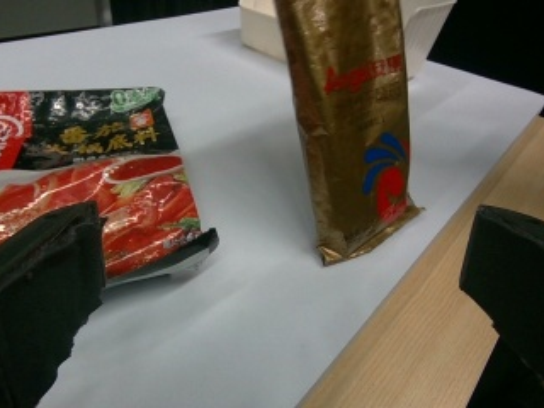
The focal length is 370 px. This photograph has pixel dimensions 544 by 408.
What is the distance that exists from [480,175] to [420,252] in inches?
5.04

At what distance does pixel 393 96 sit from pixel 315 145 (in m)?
0.056

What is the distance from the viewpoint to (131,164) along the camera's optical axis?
0.221 m

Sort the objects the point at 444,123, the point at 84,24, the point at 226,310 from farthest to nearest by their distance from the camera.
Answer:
the point at 84,24
the point at 444,123
the point at 226,310

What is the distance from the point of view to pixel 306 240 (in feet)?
0.766

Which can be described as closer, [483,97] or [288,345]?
[288,345]

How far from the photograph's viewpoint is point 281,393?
0.160m

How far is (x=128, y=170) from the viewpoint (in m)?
0.216

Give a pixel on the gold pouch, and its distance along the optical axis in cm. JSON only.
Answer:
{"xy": [351, 128], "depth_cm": 20.0}

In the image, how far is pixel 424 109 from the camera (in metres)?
0.411

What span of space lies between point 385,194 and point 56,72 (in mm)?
353

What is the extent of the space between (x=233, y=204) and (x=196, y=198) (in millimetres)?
26

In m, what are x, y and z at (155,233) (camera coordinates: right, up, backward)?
(-0.057, -0.015, -0.176)

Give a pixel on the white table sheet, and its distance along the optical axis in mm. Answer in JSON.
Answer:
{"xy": [245, 323], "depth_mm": 182}

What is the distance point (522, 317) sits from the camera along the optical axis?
0.073 m

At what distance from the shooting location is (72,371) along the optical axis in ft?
0.497

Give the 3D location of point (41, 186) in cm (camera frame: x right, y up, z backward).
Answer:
(-12.3, 1.0, -18.9)

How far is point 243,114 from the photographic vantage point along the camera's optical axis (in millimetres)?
350

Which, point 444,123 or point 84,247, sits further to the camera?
point 444,123
